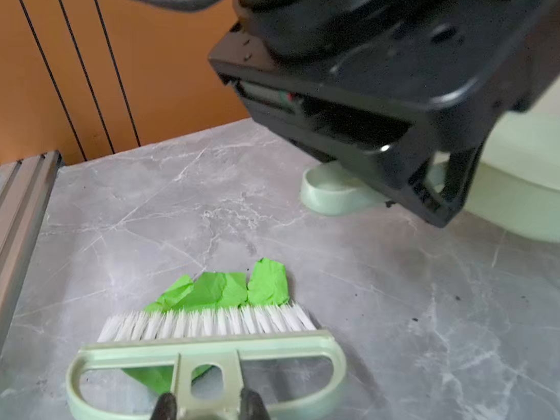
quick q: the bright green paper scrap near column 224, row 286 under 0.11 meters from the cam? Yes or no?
no

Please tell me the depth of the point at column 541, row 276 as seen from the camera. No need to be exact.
~0.22 meters

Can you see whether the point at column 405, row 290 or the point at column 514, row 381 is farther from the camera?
the point at column 405, row 290

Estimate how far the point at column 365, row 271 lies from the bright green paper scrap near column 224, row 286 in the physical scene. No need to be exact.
~0.09 meters

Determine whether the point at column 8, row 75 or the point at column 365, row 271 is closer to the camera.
the point at column 365, row 271

